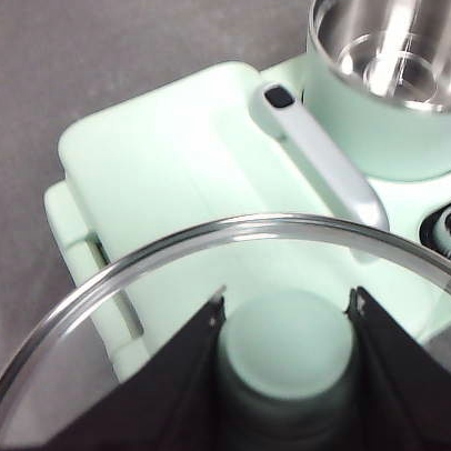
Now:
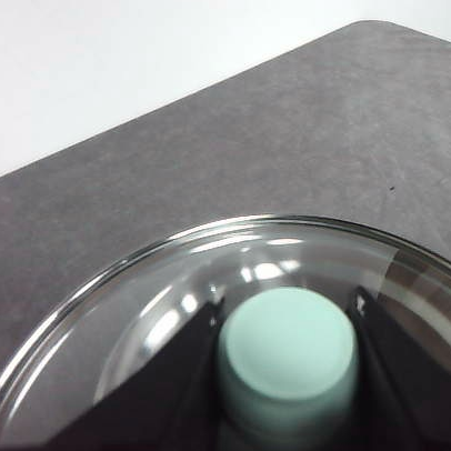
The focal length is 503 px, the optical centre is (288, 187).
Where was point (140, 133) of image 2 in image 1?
out of view
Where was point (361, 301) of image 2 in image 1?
on the gripper
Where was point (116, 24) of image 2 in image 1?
out of view
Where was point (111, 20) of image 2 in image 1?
out of view
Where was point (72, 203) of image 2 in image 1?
out of view
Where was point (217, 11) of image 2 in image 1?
out of view
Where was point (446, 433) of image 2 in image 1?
on the gripper
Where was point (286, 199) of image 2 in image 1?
out of view
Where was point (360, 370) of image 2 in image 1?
on the gripper
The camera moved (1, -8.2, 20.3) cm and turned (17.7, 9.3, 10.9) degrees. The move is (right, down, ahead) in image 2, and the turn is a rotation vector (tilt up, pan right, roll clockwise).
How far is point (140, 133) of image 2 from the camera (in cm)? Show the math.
Match in image 1: out of view, so can't triangulate
Depth ≈ 56.6 cm
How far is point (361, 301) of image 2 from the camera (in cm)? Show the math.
Match in image 1: it moves with the camera, so can't triangulate
Depth ≈ 11.1 cm
